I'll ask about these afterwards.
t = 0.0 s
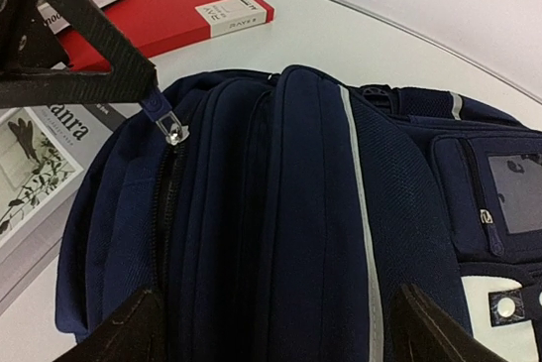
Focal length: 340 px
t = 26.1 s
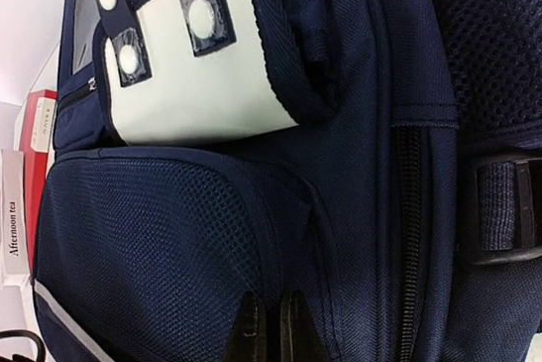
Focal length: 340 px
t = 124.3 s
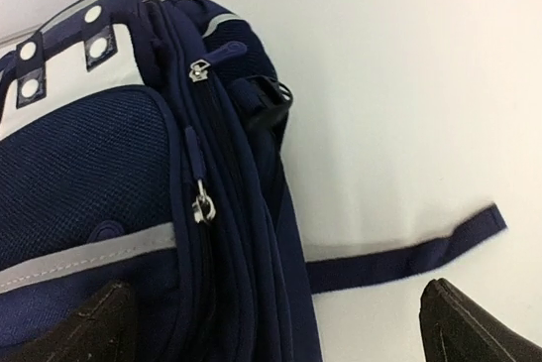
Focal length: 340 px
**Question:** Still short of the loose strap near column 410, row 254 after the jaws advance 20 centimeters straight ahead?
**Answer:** no

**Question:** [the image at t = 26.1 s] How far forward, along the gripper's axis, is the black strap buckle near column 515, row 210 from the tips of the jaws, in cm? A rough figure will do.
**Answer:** about 1 centimeter

